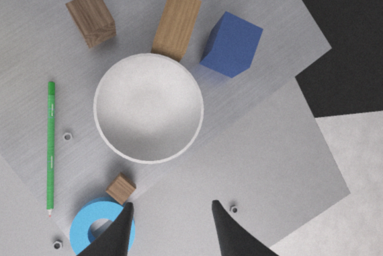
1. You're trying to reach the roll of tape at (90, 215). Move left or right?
I'm going with left.
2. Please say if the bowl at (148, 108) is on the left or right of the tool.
The bowl? left.
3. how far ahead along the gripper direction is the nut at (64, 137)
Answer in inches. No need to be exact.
Around 5 in forward.
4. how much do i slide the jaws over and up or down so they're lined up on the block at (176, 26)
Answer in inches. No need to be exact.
Correction is 0 in right and 3 in up.
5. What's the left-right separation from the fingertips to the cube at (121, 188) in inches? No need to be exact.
2 in left to line up with the cube at (121, 188).
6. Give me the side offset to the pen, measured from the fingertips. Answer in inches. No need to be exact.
5 in left to line up with the pen.
